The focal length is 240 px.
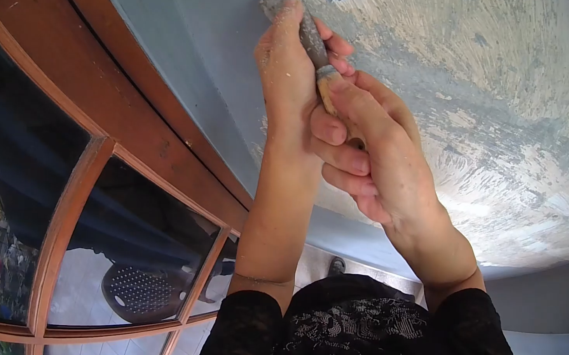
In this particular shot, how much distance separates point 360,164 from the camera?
0.464 ft

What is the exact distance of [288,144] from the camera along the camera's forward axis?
0.181 meters

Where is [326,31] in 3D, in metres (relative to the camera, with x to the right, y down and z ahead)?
(0.032, -0.107, 0.150)

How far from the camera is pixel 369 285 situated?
0.394m

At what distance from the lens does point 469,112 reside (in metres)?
0.183

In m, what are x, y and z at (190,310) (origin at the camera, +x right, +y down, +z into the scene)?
(-0.222, 0.321, 0.477)

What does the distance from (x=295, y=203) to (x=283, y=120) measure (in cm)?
8.3

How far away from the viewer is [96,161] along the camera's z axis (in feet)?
0.636

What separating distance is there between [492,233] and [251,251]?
19.69 inches

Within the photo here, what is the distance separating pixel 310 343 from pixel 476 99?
301 mm

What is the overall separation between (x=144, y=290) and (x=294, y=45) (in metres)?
1.402

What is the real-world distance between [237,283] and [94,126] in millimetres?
242

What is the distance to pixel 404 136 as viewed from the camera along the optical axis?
120 millimetres

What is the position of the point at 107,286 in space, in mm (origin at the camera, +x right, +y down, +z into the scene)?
(-922, 577, 898)

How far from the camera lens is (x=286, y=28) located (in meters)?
0.143

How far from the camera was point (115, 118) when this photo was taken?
198 mm

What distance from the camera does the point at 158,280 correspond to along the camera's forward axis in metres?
1.190
